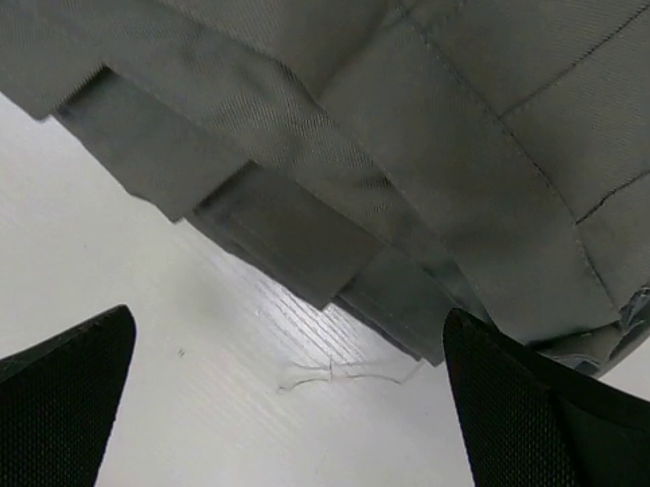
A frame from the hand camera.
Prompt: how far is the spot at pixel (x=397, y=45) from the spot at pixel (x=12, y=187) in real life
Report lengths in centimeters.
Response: Roughly 16.1 cm.

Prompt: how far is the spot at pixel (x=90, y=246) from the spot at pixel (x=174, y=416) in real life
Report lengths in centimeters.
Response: Roughly 10.4 cm.

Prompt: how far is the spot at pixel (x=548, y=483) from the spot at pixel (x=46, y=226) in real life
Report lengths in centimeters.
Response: Roughly 20.7 cm.

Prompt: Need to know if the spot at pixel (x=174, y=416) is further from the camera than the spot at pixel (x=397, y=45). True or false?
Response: true

